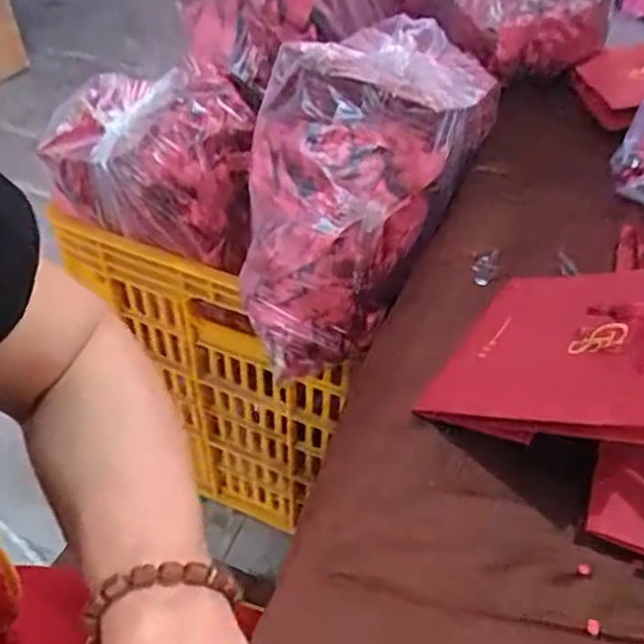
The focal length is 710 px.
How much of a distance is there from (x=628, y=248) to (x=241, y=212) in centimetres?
36.1

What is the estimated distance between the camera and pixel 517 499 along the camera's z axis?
0.367m

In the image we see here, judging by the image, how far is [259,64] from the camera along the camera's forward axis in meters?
0.693

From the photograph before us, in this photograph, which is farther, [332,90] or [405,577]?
[332,90]

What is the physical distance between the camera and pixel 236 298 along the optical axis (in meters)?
0.679

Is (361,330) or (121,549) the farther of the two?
(361,330)

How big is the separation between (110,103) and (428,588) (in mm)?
575

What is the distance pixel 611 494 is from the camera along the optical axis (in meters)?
0.351

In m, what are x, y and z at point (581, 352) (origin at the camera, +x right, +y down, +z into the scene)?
(0.147, 0.017, 0.397)

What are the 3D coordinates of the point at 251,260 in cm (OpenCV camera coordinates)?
(-6.1, -5.3, 61.6)

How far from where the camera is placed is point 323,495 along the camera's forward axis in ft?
1.252

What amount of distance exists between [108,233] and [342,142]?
11.71 inches

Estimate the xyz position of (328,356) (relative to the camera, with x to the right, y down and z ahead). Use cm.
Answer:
(0.6, 3.0, 60.9)

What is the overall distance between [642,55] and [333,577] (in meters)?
0.611

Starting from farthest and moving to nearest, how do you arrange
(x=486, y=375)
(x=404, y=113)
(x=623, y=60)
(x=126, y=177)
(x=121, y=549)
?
1. (x=623, y=60)
2. (x=126, y=177)
3. (x=404, y=113)
4. (x=486, y=375)
5. (x=121, y=549)

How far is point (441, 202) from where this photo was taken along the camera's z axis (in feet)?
1.981

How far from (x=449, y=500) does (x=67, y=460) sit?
193 millimetres

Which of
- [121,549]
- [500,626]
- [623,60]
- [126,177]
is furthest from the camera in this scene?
[623,60]

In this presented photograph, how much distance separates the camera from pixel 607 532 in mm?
347

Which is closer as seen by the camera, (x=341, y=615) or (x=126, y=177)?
(x=341, y=615)

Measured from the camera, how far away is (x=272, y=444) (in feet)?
2.757

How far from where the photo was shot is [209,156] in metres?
0.646

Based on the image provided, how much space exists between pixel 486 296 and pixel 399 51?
0.737 ft
